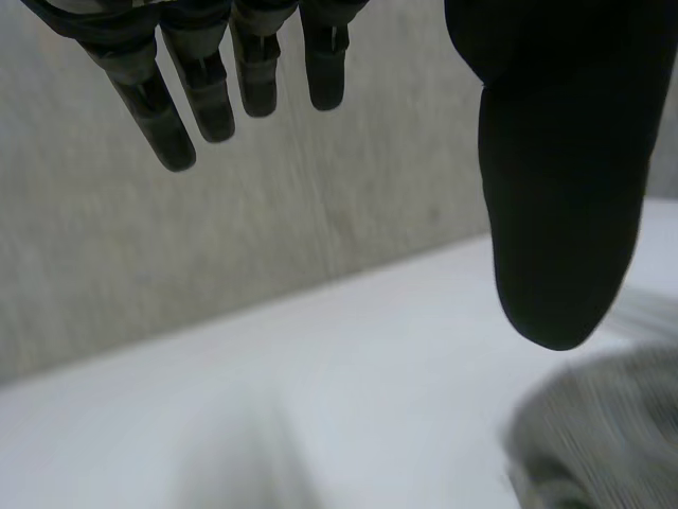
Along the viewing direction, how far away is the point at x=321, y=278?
Around 65.6 cm.
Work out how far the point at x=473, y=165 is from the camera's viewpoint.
Around 68.6 cm.
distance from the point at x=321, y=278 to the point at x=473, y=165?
Around 31.1 cm.
